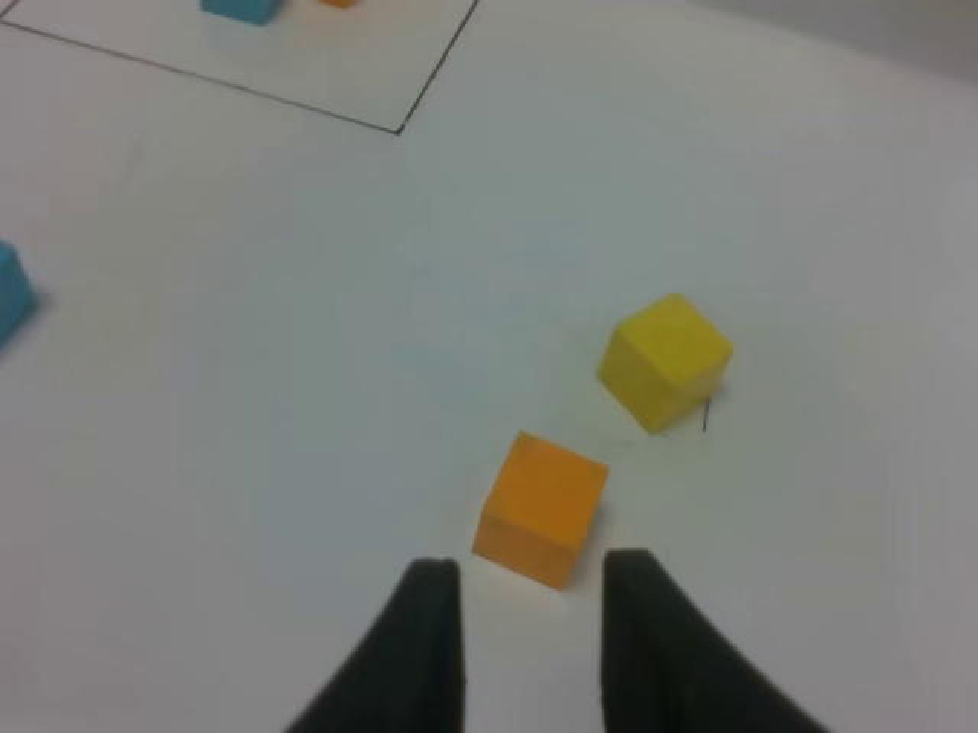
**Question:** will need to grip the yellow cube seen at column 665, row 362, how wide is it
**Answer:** roughly 5.5 centimeters

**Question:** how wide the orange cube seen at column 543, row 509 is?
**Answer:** roughly 4.0 centimeters

